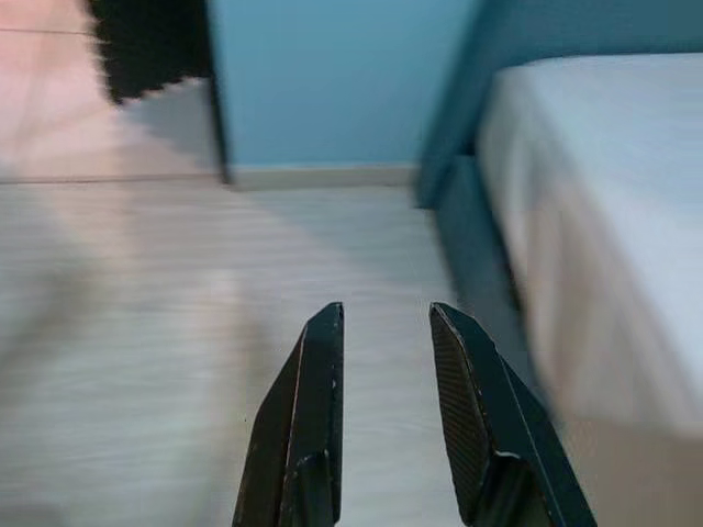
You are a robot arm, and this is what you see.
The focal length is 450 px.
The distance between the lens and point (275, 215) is 972 millimeters.
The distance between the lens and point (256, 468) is 67 millimeters.
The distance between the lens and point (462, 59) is 775 millimeters.
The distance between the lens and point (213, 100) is 806 millimeters.
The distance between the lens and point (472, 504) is 73 millimeters.
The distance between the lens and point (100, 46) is 865 millimeters.
